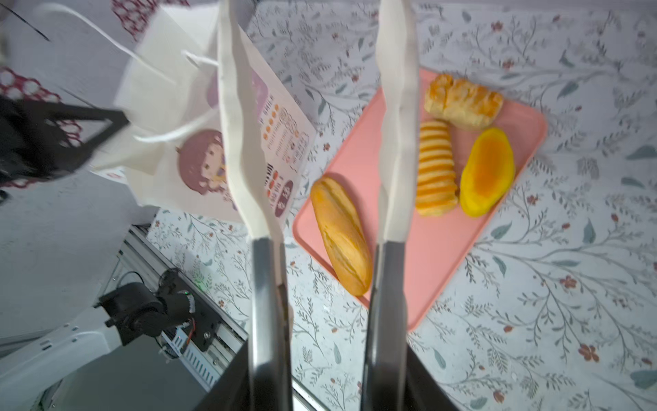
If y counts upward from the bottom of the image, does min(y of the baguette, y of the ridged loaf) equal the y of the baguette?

Yes

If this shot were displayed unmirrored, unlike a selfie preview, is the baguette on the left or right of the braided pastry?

Left

